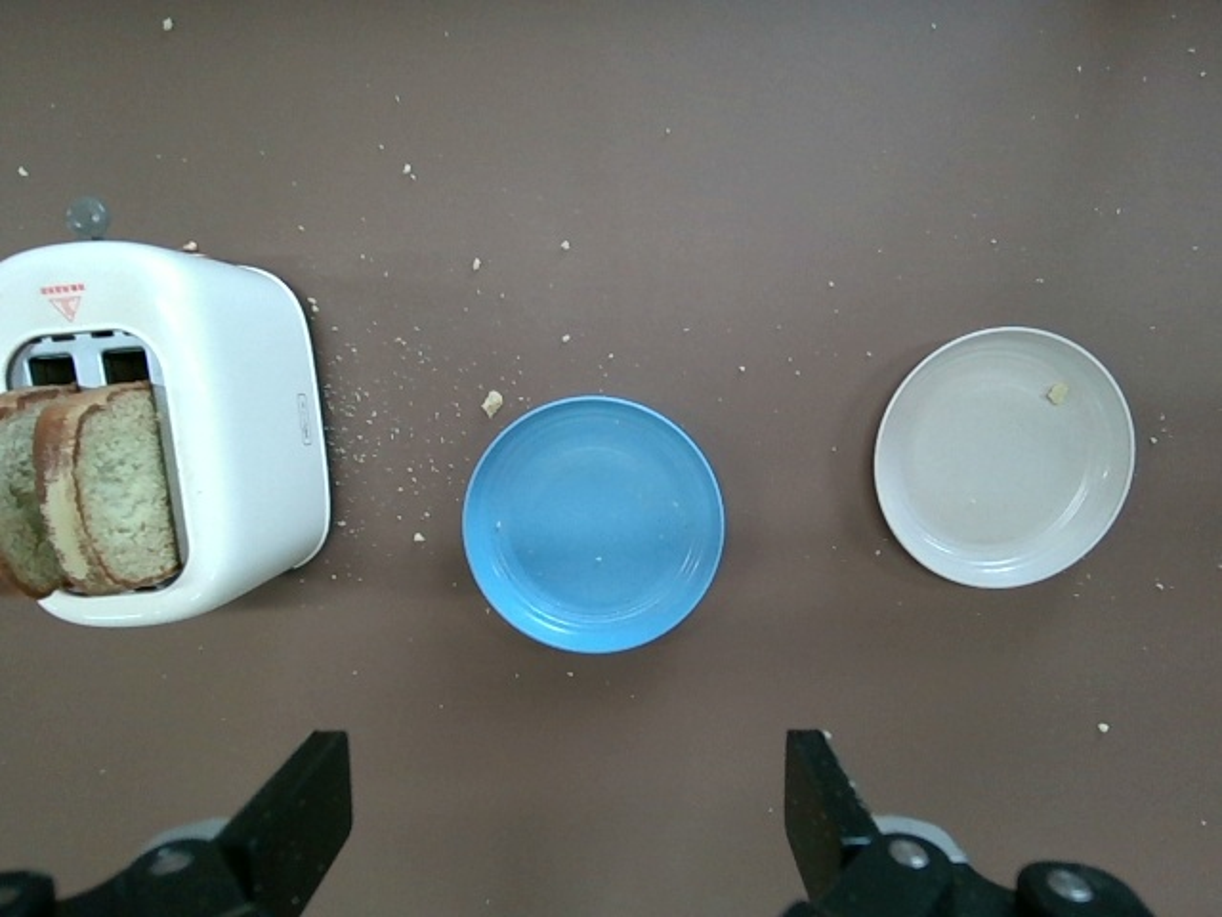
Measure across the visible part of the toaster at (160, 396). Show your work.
Real size ≈ 21.4 cm
Opposite edges: (140, 245), (190, 616)
Apparent size = √((190 - 140)² + (616 - 245)²) = 374 px
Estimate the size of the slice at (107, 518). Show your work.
Real size ≈ 10.9 cm
Opposite edges: (88, 393), (119, 591)
Apparent size = √((119 - 88)² + (591 - 393)²) = 200 px
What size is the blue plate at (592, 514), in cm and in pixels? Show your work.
Real size ≈ 19.7 cm
Opposite edges: (464, 524), (722, 524)
Apparent size = 722 - 464 = 258 px
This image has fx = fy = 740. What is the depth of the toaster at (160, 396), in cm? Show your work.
Depth = focal length · real size / apparent size = 740 · 21.4 / 374 = 42.3 cm
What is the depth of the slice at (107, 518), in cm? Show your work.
Depth = focal length · real size / apparent size = 740 · 10.9 / 200 = 40.3 cm
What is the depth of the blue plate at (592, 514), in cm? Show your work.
Depth = focal length · real size / apparent size = 740 · 19.7 / 258 = 56.5 cm
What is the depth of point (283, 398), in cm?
50.0
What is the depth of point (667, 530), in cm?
57.7
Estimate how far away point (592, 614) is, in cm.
58.5
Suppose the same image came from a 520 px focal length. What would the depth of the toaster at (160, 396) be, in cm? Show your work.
Depth = focal length · real size / apparent size = 520 · 21.4 / 374 = 29.8 cm
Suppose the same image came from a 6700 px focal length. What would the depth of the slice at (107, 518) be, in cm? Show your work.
Depth = focal length · real size / apparent size = 6700 · 10.9 / 200 = 365.1 cm
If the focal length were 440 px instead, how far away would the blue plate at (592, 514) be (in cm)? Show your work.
Depth = focal length · real size / apparent size = 440 · 19.7 / 258 = 33.6 cm
